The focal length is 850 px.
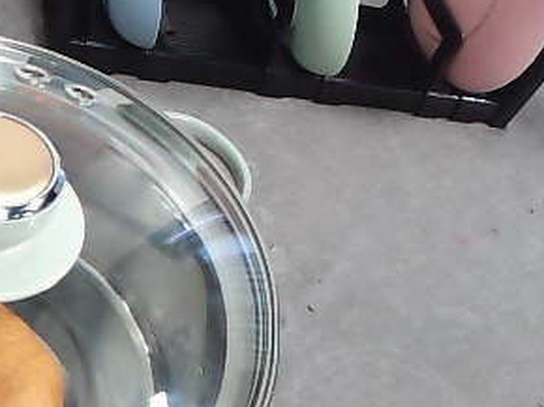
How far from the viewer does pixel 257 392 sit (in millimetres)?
327

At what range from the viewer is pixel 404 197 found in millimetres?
657

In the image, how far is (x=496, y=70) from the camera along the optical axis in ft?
2.268

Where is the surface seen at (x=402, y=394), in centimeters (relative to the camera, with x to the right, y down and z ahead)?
(8.0, 11.8, 52.9)

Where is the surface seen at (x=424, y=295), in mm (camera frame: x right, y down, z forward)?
(105, 64, 595)

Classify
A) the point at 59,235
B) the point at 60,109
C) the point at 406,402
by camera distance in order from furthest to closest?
the point at 406,402 → the point at 60,109 → the point at 59,235

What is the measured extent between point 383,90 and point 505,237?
15.1cm

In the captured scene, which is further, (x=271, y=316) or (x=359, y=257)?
(x=359, y=257)

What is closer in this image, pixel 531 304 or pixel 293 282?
pixel 293 282

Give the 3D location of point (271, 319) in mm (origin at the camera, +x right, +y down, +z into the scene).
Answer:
(0, 48, 348)

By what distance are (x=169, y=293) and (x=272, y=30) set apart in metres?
0.316

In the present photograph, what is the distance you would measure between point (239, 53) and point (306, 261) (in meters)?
0.200

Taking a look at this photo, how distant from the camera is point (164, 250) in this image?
0.396 m

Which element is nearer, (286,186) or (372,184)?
(286,186)

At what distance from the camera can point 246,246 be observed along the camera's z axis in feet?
1.206

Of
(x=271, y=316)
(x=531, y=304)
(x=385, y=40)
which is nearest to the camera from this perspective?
(x=271, y=316)

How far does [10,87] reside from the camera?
14.52 inches

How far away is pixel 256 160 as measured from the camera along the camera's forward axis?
62.0cm

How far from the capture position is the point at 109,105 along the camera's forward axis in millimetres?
381

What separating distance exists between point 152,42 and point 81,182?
0.649ft

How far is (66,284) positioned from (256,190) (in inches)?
7.89

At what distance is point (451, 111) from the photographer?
29.28 inches

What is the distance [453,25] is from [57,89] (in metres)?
0.406
